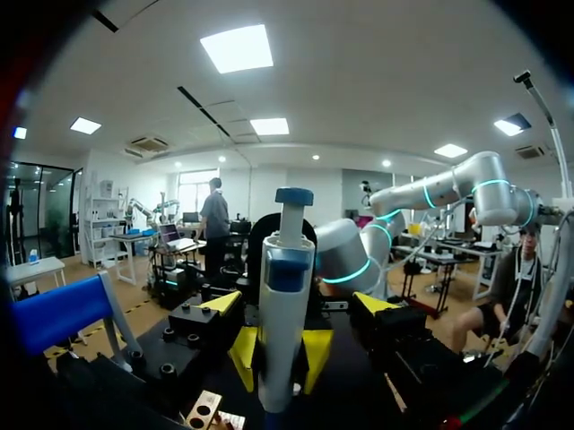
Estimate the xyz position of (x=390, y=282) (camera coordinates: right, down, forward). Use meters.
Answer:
(1.706, 1.059, 3.040)

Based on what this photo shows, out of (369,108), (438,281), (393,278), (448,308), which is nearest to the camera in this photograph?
(448,308)

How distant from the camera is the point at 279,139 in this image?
11.709 ft

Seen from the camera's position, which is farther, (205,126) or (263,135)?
(263,135)

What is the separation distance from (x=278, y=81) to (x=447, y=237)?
4.796m

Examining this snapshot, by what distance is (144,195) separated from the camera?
405.5 cm

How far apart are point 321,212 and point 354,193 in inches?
46.03

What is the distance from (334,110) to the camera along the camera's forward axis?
7.833ft

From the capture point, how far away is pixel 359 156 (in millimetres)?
4119

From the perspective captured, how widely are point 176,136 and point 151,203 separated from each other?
8.663 feet

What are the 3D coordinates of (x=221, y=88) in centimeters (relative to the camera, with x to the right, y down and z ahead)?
(-90.1, -163.3, 171.9)

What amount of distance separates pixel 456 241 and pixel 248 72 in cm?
451.6

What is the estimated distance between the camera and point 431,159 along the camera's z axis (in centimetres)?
366.3

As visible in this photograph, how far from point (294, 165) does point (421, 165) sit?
353.8 centimetres

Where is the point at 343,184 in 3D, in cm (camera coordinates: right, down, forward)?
(137.3, -118.2, 540.7)

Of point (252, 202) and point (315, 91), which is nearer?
point (315, 91)

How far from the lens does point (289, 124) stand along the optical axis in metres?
2.890

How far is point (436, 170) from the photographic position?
4274 millimetres

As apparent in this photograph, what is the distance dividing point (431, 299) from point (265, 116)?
12.312 feet

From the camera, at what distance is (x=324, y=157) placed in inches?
172.11

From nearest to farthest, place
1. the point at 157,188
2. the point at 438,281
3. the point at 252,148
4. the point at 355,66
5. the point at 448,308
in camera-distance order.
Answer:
the point at 355,66
the point at 448,308
the point at 438,281
the point at 252,148
the point at 157,188

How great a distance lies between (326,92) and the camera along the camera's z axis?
6.381 ft

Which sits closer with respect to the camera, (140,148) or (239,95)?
(239,95)
